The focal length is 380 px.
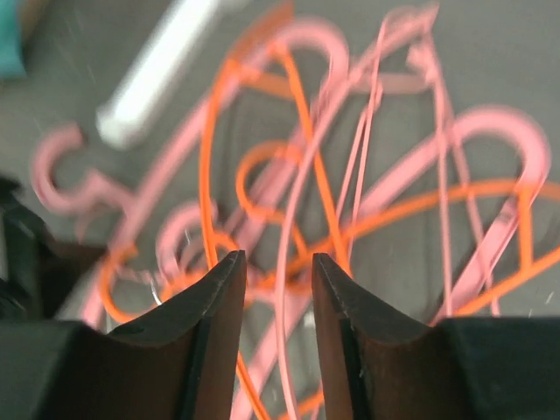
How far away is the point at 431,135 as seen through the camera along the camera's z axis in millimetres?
294

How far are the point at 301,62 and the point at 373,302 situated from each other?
27.7cm

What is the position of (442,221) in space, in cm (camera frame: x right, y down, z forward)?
(12.1, 0.9, 27.9)

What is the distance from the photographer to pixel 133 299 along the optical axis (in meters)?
0.323

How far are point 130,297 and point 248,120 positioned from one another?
18.2 centimetres

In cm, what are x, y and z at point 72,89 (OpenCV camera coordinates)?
(-20.3, -11.7, 37.0)

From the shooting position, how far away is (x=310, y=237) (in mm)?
301

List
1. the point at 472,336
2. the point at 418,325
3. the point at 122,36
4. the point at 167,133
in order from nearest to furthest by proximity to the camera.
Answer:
the point at 472,336, the point at 418,325, the point at 167,133, the point at 122,36

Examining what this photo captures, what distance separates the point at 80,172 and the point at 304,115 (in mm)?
214

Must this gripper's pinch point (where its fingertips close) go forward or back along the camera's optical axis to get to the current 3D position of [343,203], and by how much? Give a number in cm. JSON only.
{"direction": "forward", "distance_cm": 14.8}

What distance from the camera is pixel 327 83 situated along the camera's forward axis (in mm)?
314

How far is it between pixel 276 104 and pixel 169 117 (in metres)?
0.099

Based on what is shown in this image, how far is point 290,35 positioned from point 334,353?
1.020 ft

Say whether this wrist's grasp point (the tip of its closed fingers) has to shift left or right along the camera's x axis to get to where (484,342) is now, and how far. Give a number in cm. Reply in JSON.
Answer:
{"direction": "right", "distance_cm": 1.9}

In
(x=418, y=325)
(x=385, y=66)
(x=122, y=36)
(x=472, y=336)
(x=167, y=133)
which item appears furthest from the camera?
(x=122, y=36)

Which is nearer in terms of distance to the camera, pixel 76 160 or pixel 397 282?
pixel 397 282

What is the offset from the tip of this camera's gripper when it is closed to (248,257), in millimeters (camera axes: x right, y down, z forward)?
(-24, 18, 155)

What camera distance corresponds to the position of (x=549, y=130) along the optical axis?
0.912 ft

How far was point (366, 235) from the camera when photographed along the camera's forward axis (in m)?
0.292

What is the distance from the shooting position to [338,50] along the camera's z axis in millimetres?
317

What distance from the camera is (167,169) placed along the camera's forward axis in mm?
332

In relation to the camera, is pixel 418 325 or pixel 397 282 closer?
pixel 418 325

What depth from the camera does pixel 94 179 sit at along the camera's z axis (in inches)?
13.57

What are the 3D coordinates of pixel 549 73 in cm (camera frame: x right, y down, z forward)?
(20.6, -10.5, 28.5)

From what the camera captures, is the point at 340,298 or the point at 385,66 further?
the point at 385,66

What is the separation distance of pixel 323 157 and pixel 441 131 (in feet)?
0.306

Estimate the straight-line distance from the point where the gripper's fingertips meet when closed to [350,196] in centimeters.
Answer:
16.3
